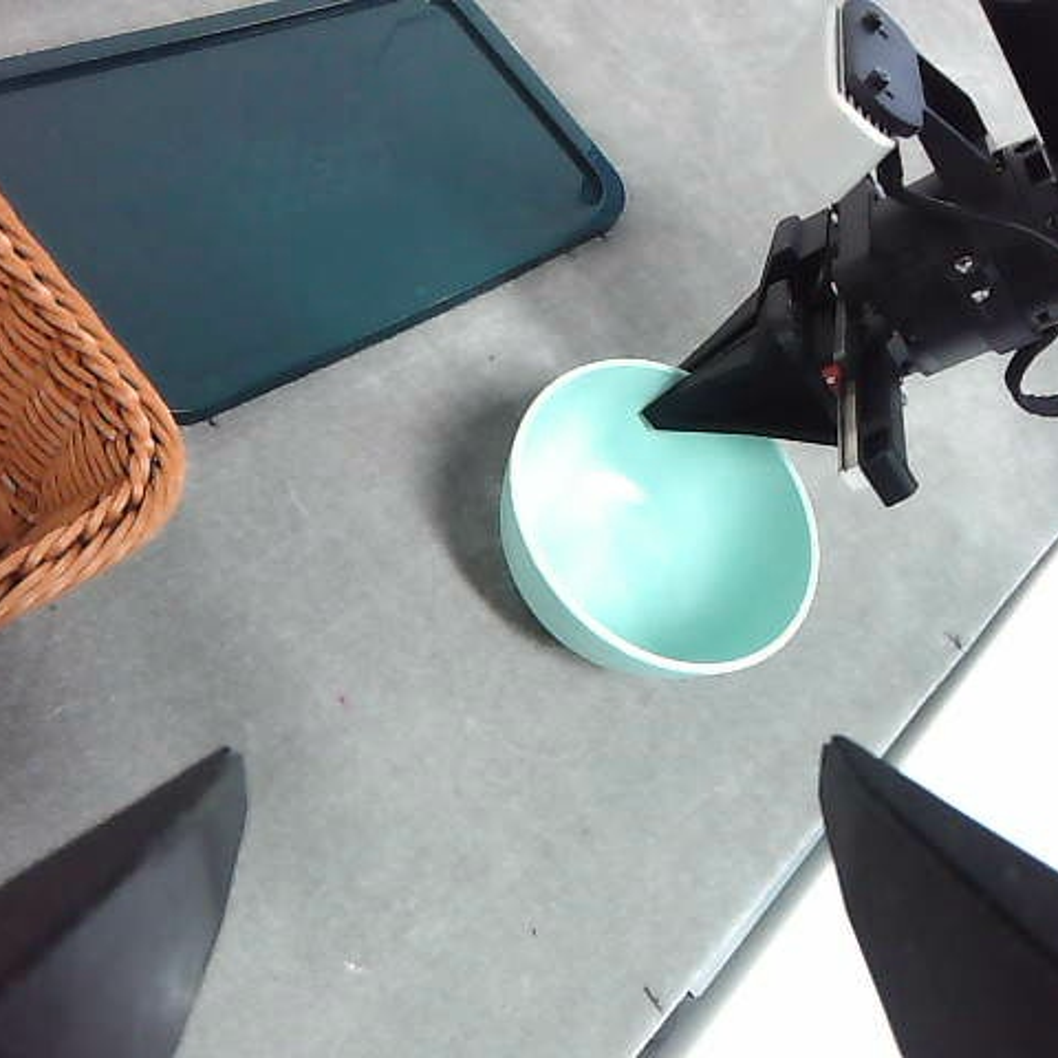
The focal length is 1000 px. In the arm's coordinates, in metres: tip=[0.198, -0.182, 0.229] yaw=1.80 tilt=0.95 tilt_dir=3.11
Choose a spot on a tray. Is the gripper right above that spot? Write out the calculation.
Tray: at (267, 188)
Where the gripper would land: (302, 990)
Offset right in the picture ≈ -0.051 m
Offset up in the picture ≈ 0.292 m
Picture right, in the arm's axes = (cos(yaw), sin(yaw)) = (cos(1.80), sin(1.80)) = (-0.227, 0.974)
Picture up, in the arm's axes = (-sin(yaw), cos(yaw)) = (-0.974, -0.227)
Move = offset right × picture right + offset up × picture up = -0.051 × (-0.227, 0.974) + 0.292 × (-0.974, -0.227) = (-0.273, -0.116) m
Target = tip + move = (0.198, -0.182) + (-0.273, -0.116) = (-0.075, -0.298) m
Distance to move = √((-0.273)² + (-0.116)²) = 0.297 m
Lined up (within 0.02 m)? 0.297 ≥ 0.02, so no
